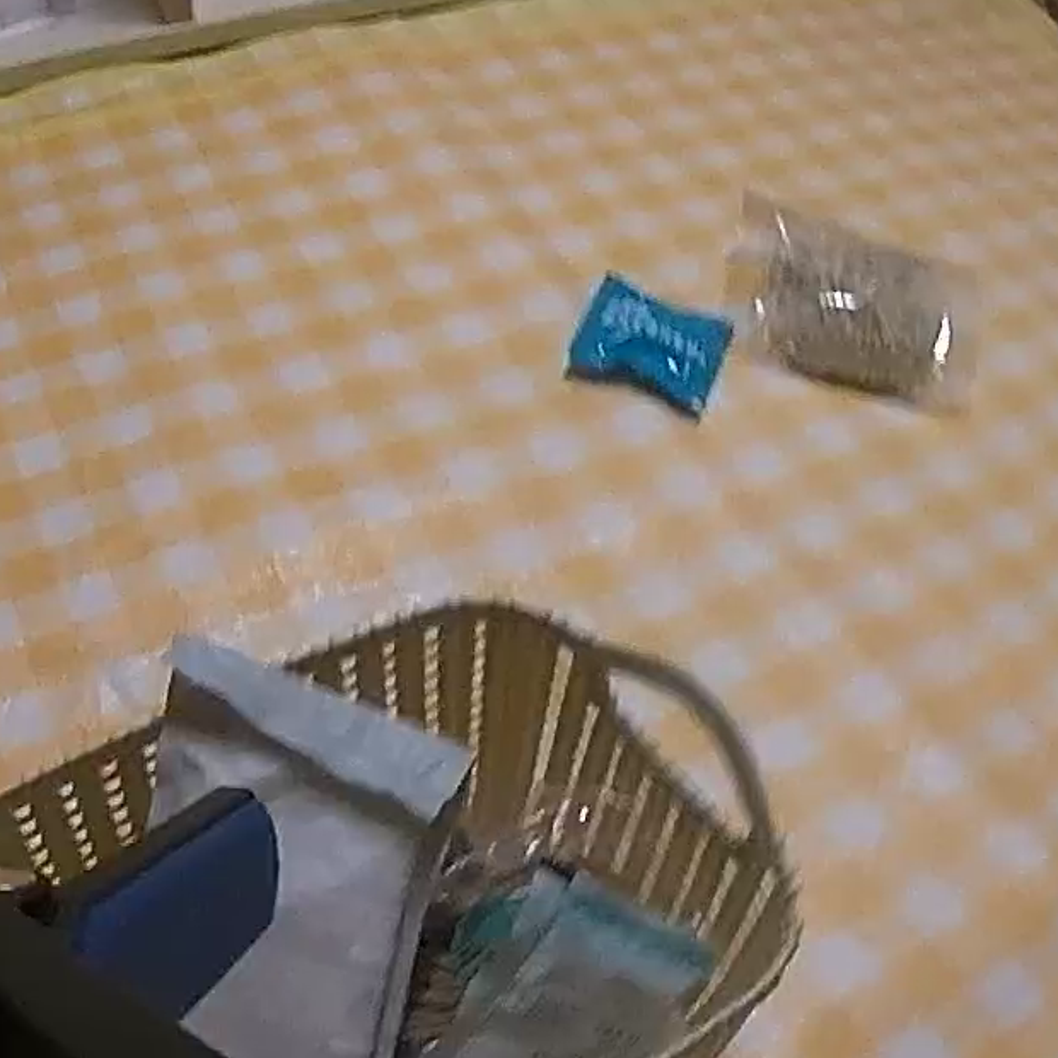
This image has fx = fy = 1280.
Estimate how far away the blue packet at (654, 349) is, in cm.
57.1
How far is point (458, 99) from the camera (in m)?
0.680
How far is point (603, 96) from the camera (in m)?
0.714
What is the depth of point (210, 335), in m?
0.524
